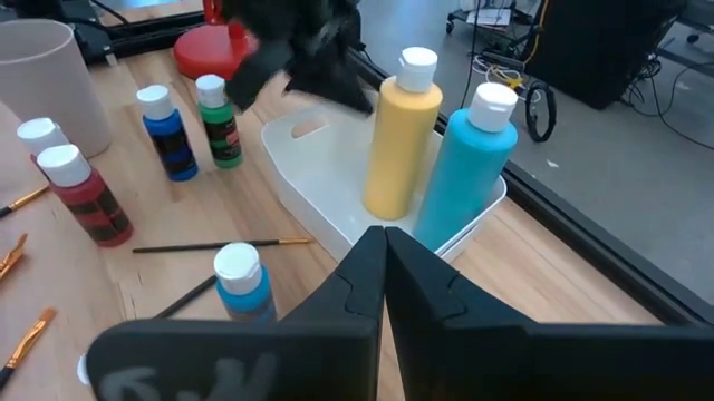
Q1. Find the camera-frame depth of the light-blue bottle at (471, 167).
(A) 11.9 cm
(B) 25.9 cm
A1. (B)

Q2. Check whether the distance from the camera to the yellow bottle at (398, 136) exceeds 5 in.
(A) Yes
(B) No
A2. (A)

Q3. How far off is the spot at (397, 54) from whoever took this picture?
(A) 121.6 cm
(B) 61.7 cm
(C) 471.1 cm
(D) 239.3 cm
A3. (D)

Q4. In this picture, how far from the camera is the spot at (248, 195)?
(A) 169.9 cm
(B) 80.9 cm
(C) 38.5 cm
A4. (C)

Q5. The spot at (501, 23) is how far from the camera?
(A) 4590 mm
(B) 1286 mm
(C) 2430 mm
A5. (C)

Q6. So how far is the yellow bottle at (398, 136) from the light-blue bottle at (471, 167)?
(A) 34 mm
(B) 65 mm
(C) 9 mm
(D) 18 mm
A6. (B)

